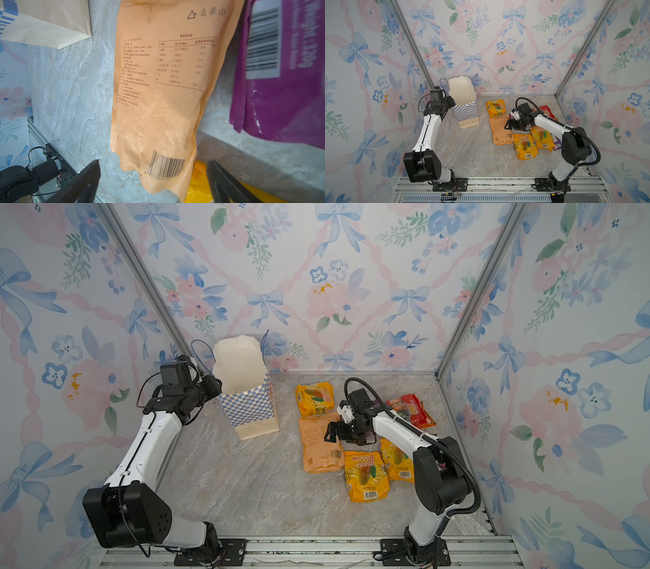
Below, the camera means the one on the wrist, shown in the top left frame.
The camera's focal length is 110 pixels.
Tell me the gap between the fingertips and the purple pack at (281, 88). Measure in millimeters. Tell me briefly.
104 millimetres from the fingertips.

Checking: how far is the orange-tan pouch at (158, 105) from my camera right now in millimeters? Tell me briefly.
148 millimetres, roughly.

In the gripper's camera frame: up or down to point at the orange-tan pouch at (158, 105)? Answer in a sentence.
The answer is up.

